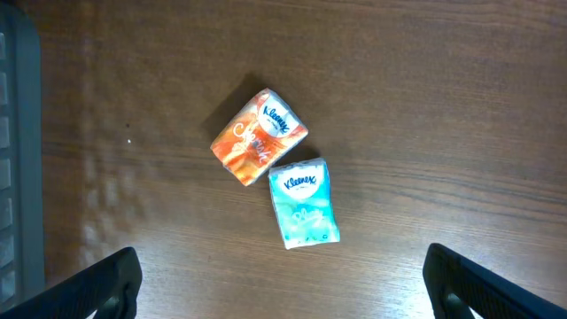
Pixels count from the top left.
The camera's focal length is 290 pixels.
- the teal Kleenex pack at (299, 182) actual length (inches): 3
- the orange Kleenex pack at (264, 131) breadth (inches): 2
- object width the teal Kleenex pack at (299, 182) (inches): 2
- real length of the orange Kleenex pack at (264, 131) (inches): 3
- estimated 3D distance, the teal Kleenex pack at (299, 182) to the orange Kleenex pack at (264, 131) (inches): 2
